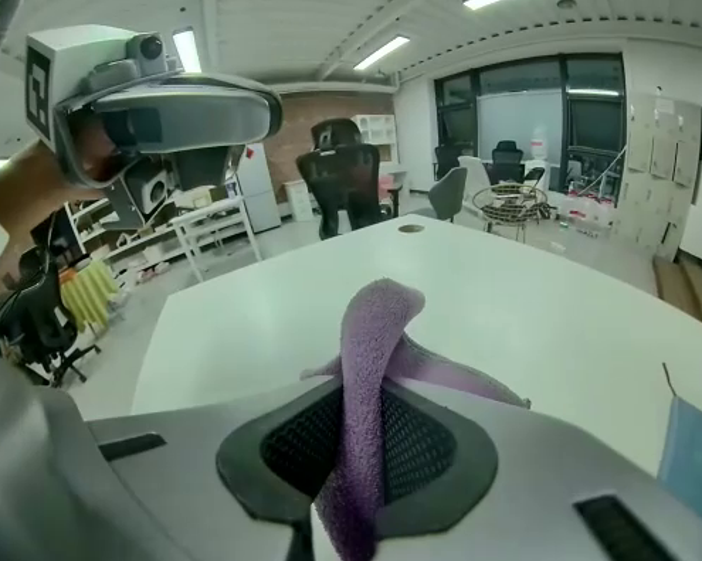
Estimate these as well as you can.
Input: Which is the closer of the two, the purple cloth at column 365, row 401 or the surface at column 444, row 122?
Output: The purple cloth at column 365, row 401.
Input: What's the camera's distance to the surface at column 377, row 92?
Output: 381cm.
Input: Give me the depth of the surface at column 499, row 131.
Output: 278cm.
Input: Do you think the surface at column 454, row 201 or the surface at column 387, row 170 is closer to the camera?
Output: The surface at column 454, row 201.
